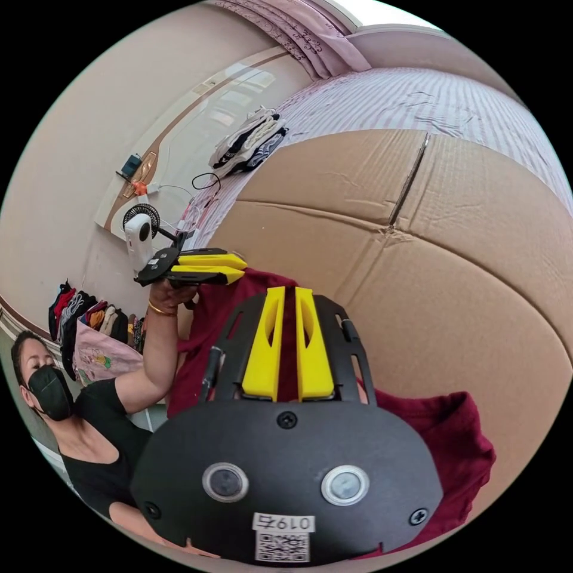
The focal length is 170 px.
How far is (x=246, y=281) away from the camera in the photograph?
30.6 cm

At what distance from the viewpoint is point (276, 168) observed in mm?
452

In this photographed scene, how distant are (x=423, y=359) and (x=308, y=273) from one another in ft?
0.595

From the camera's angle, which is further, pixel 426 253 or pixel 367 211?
pixel 367 211

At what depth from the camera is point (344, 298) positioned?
199 millimetres

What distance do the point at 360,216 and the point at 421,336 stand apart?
0.179 m

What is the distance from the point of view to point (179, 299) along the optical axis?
316 millimetres

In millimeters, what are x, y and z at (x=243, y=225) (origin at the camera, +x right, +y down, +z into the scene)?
(-111, -170, 424)

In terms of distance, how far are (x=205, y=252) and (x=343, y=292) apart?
24.9 cm

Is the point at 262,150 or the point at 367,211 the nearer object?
the point at 367,211

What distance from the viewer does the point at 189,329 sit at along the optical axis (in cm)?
41.4

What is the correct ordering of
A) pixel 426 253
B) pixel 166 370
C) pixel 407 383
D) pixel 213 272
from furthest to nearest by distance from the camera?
pixel 166 370
pixel 213 272
pixel 426 253
pixel 407 383

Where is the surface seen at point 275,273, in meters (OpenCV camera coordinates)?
(-0.017, -0.027, 0.285)

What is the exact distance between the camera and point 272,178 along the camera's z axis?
1.421 ft

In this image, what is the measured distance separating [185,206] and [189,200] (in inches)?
1.77

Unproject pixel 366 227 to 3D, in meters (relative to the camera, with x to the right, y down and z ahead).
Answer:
(0.112, -0.087, 0.210)

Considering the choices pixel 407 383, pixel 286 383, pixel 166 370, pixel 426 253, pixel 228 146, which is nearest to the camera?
pixel 407 383

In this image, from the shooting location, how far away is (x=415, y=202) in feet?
0.563

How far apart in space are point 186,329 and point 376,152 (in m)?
0.629

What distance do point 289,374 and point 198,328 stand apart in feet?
0.914

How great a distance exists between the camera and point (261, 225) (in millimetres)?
370

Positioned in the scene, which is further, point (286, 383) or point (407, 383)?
point (286, 383)

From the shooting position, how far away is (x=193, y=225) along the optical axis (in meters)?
0.780
